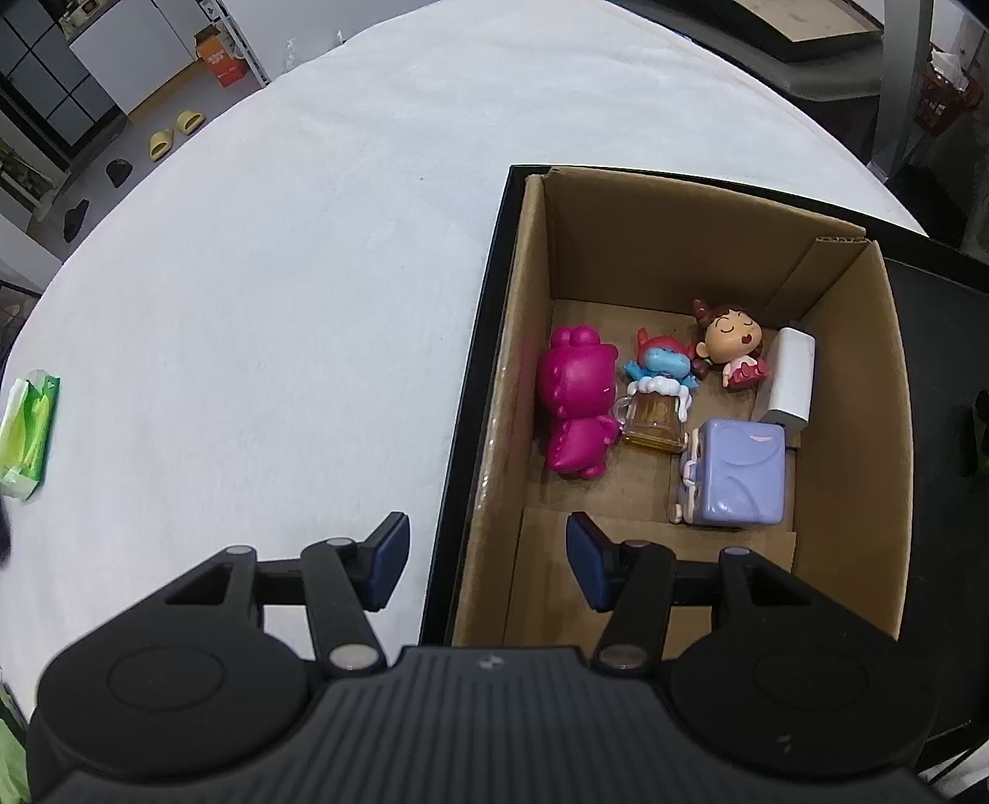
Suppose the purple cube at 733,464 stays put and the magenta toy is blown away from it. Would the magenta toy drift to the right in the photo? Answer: No
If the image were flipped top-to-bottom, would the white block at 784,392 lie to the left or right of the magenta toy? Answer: Right
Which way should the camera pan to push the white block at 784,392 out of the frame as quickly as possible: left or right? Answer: Left
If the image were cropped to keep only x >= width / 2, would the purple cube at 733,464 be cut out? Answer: No
